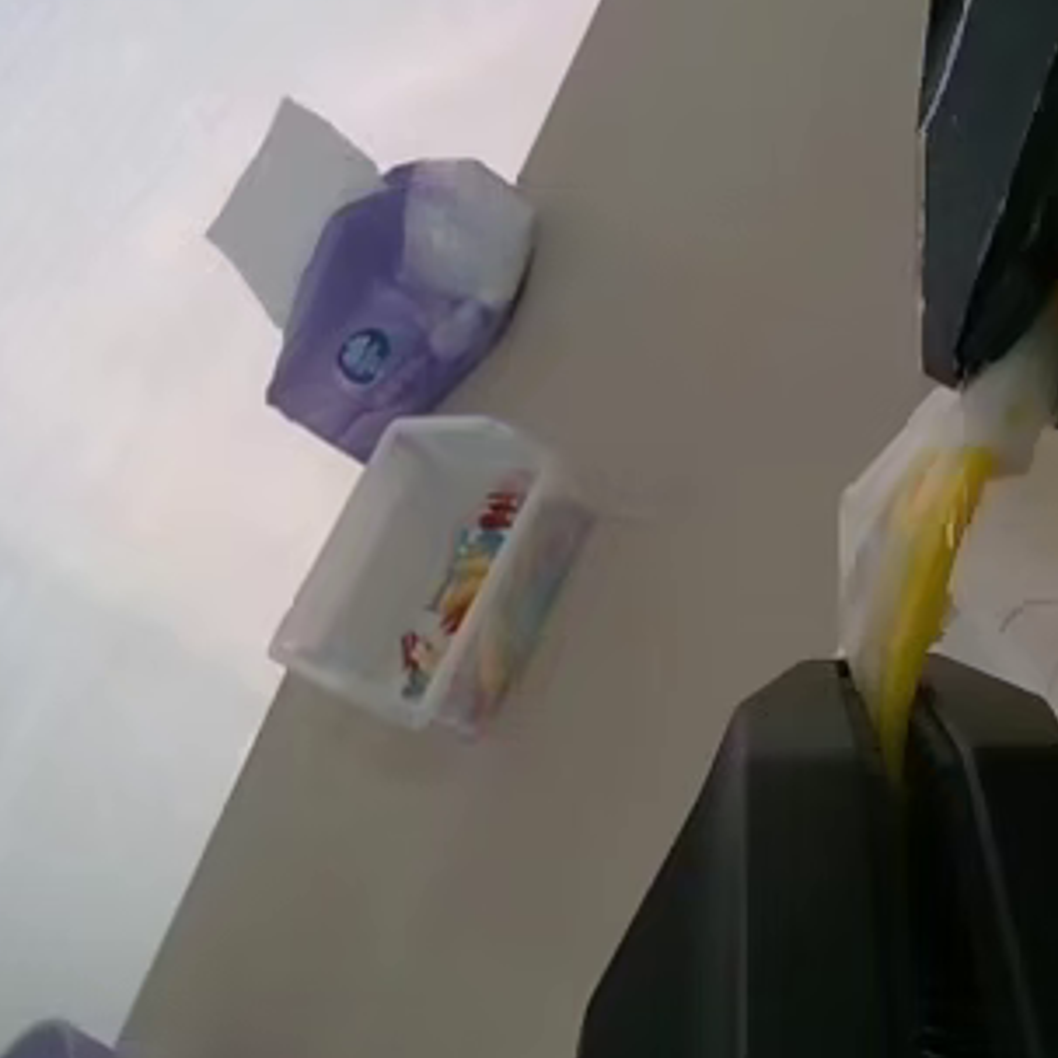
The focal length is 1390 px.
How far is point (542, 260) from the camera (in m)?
0.632
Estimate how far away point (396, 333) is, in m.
0.629
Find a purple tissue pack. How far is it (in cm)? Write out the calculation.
Location: (410, 284)
Edge pixels: (319, 431), (482, 166)
Apparent span = √((482 - 319)² + (431 - 166)²) = 311 px
Actual span ≈ 14.7 cm
Distance from the camera = focal length × actual span / apparent span = 1390 × 14.7 / 311 = 65.7 cm
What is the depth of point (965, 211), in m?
0.087
